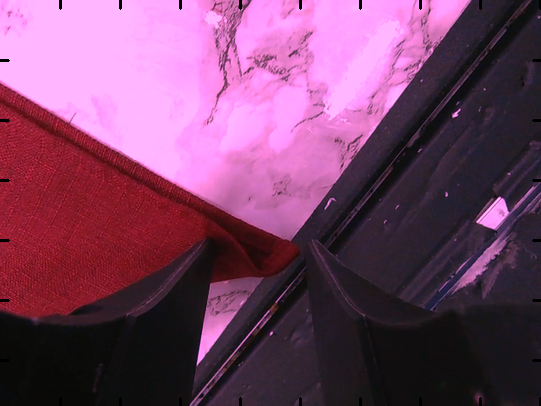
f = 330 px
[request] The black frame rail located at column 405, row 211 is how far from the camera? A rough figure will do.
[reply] That's 16 centimetres.
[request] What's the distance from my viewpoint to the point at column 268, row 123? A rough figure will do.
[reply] Its depth is about 14 centimetres.
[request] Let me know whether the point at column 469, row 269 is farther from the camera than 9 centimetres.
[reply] Yes
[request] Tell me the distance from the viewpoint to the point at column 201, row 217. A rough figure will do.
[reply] Maybe 14 centimetres.
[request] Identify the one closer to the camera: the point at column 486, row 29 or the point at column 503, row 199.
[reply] Going with the point at column 486, row 29.
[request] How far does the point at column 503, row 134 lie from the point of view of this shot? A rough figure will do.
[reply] Roughly 15 centimetres from the viewpoint.
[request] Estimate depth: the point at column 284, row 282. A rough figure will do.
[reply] The depth is 16 centimetres.
